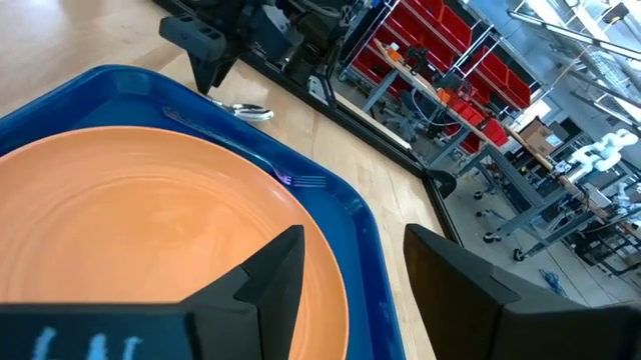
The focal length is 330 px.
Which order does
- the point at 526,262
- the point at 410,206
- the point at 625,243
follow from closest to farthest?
1. the point at 410,206
2. the point at 526,262
3. the point at 625,243

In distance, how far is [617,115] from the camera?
167.52 inches

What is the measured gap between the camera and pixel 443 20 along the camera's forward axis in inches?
138.54

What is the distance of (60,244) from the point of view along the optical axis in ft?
0.62

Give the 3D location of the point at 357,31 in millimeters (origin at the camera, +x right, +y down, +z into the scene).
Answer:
(409, -1705, 3649)

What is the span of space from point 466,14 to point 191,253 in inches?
170.23

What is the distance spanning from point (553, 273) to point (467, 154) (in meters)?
1.64

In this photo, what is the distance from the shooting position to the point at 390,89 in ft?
11.67

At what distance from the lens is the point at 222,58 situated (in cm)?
36.1

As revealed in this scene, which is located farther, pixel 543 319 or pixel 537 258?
pixel 537 258

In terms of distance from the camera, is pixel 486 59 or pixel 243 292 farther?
pixel 486 59

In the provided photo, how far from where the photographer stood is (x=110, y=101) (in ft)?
1.02

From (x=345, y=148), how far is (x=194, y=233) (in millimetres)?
377

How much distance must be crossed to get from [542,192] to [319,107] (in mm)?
3262

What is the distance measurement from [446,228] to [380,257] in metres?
0.29

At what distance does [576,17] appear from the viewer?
13.139ft

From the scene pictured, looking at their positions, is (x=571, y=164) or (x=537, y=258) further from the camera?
(x=537, y=258)

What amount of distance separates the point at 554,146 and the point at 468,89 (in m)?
1.13

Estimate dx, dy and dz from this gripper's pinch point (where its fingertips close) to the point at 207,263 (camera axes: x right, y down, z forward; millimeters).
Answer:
(-97, 43, 138)

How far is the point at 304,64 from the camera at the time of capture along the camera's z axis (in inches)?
23.46

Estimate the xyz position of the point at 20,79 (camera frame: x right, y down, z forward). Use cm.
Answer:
(-24.5, -8.4, 26.3)

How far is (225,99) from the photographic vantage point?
0.45 metres

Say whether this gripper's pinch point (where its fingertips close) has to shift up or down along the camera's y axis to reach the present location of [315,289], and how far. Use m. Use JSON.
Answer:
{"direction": "down", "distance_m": 0.070}

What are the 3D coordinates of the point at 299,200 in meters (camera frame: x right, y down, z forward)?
(-0.025, 0.022, 0.389)

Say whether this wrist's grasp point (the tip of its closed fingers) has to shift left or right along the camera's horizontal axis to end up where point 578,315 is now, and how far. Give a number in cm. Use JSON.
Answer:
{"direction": "right", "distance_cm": 2.3}

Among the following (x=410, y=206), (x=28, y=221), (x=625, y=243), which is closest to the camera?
(x=28, y=221)

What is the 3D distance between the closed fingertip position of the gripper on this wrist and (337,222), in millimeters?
298
